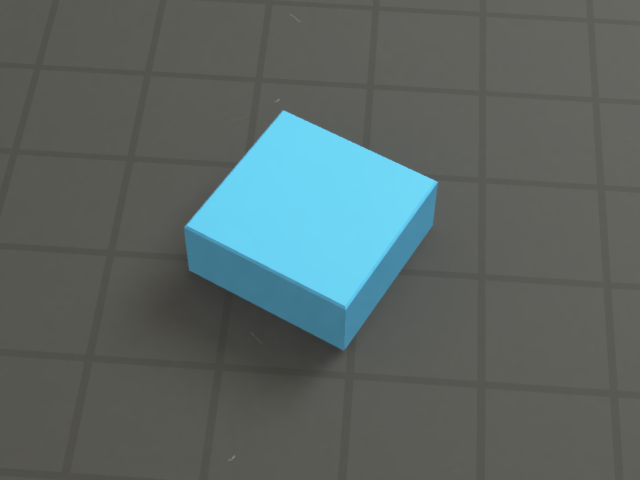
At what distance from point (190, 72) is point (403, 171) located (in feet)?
0.370

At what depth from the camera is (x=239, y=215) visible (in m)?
0.468

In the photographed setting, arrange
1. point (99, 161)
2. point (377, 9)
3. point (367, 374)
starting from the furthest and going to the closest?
point (377, 9), point (99, 161), point (367, 374)

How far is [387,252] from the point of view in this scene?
0.461 meters

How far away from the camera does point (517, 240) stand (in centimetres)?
49.6

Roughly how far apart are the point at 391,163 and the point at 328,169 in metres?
0.023

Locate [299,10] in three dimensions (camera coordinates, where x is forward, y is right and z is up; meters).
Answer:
(0.567, -0.009, 0.096)

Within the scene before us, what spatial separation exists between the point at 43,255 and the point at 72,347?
0.137 feet

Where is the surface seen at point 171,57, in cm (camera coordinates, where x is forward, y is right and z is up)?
(55.0, -6.0, 7.4)

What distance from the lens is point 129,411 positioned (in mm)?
453

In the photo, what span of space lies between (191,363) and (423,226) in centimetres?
9.7

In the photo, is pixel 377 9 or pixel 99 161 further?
pixel 377 9

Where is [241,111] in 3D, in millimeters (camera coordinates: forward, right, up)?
(533, -31, 51)

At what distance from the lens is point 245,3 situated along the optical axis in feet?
1.867

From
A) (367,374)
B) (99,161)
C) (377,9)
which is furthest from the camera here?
(377,9)

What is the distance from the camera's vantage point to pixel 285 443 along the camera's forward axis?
0.446 meters

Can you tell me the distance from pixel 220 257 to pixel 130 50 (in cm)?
12.7

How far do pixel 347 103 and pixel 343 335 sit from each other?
116mm

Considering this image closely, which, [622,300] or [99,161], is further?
[99,161]

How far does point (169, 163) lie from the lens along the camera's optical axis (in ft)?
1.696

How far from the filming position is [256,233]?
46.4 cm

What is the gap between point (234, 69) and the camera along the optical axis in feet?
1.793

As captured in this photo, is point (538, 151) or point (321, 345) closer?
point (321, 345)
